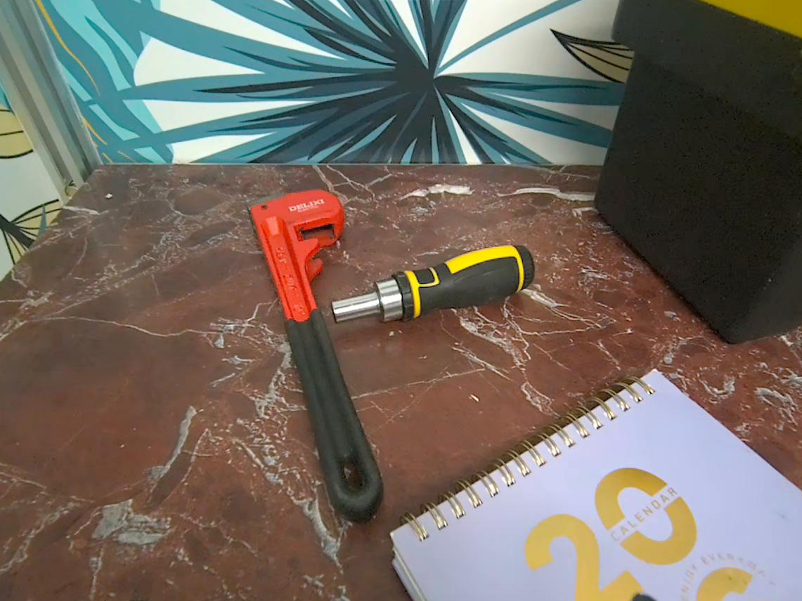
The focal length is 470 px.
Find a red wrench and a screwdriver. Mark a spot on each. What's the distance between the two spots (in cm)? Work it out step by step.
Red wrench: pixel (297, 280), depth ≈ 27.0 cm
Screwdriver: pixel (451, 283), depth ≈ 26.0 cm
Difference across the image ≈ 8.6 cm
Depth difference = 27.0 - 26.0 = 1.0 cm
Straight-line distance = √(difference across the image² + depth difference²) = √(8.6² + 1.0²) = 8.7 cm
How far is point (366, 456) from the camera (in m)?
0.20
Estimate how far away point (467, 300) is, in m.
0.27
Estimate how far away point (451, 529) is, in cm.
18.0
